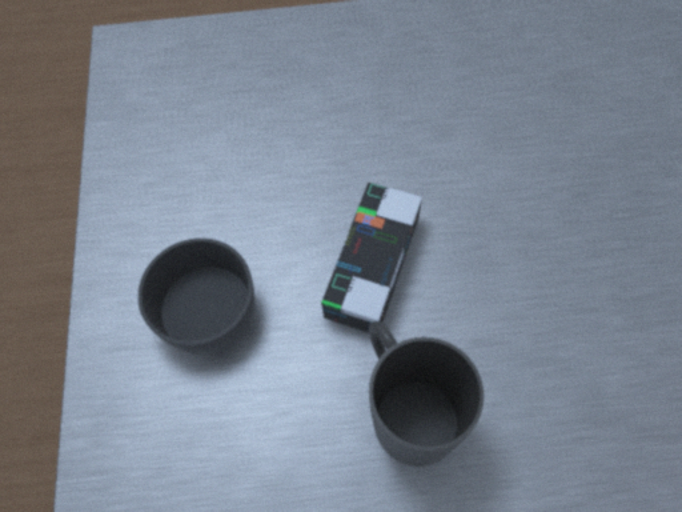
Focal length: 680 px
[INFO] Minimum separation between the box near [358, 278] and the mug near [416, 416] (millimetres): 12
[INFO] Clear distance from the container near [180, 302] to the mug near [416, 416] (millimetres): 108
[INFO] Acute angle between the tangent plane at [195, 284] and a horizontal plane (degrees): 0
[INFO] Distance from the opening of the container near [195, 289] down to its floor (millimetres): 46
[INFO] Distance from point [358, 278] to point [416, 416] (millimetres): 131
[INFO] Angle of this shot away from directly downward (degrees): 25
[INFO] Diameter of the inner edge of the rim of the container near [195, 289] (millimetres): 95
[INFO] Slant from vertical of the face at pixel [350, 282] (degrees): 90
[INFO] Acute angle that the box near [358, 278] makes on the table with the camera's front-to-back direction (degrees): 24
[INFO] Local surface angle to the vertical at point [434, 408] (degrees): 90
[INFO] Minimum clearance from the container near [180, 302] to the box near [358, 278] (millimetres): 61
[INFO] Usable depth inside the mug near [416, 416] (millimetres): 105
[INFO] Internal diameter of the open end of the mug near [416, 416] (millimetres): 79
